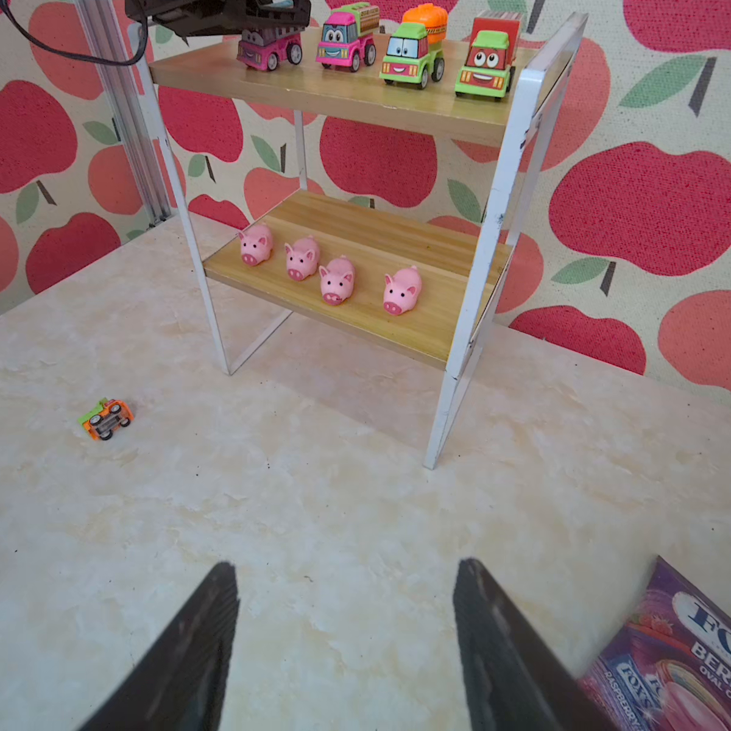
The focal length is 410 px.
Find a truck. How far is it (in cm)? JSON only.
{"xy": [487, 72], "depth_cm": 23.8}
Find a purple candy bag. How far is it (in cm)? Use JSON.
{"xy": [682, 674], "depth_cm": 30.5}
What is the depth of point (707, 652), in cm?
31.4
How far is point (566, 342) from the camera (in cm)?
60.0
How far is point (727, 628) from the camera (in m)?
0.331
